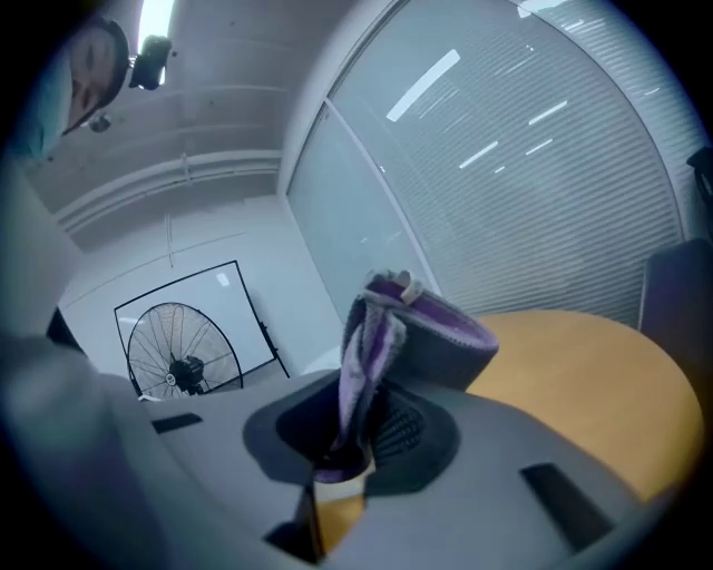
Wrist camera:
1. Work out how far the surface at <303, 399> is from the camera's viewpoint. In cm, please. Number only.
6.0
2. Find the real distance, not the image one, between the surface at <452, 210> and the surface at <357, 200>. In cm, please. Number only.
58.7
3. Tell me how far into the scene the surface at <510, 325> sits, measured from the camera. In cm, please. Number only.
46.3
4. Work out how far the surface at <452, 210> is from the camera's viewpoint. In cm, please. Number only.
61.0
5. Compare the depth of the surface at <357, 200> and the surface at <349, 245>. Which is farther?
surface at <349, 245>
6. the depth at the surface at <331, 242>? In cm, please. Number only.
133.0
